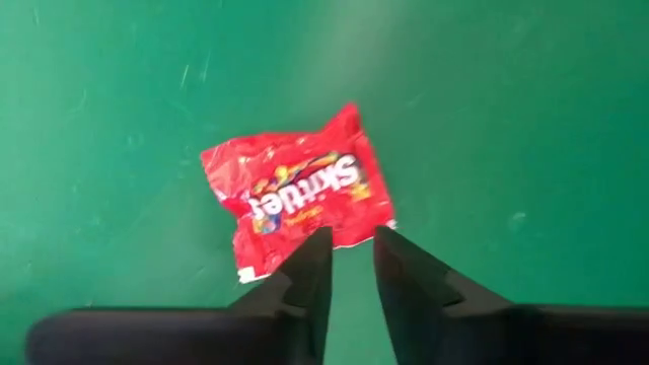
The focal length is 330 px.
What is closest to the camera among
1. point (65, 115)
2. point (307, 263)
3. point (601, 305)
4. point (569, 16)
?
point (307, 263)

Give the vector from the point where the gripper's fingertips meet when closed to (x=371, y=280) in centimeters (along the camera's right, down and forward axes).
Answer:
(1.5, 3.4, 7.4)

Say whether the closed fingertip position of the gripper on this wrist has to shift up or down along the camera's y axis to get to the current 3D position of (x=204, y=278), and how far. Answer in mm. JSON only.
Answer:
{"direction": "down", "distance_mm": 30}

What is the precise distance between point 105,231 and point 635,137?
0.300m

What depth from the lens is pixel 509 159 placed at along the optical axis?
18.5cm

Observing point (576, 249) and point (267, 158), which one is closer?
point (267, 158)

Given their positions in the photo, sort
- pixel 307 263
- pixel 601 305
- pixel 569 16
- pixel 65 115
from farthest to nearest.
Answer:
pixel 601 305, pixel 569 16, pixel 65 115, pixel 307 263

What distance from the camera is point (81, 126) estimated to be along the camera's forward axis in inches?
6.31

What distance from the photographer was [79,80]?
0.519 ft

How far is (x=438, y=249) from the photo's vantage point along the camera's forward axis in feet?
0.609

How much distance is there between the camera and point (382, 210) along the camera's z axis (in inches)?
6.91

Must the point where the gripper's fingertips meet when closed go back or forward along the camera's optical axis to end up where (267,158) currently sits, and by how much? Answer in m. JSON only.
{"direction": "forward", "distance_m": 0.055}

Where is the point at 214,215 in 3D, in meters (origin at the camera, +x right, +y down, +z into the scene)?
(-0.059, 0.016, 0.171)

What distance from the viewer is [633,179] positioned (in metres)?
0.194

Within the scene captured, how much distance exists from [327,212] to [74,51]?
0.146 meters

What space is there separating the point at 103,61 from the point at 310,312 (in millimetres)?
169

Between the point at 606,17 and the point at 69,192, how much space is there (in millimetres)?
304

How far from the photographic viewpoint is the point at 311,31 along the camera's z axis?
168 millimetres

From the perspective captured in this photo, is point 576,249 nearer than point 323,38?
No

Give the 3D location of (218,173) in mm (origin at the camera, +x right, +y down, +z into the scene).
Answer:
(-55, -6, 167)

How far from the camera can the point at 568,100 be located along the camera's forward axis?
18.6cm

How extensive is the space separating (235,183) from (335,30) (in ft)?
0.306

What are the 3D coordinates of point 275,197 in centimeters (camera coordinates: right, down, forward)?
(-2.5, 0.6, 16.3)

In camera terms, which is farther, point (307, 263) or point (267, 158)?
point (267, 158)

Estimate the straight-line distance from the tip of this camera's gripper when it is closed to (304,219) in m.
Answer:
0.061

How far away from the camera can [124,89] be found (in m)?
0.161

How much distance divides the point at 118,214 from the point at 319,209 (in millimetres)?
103
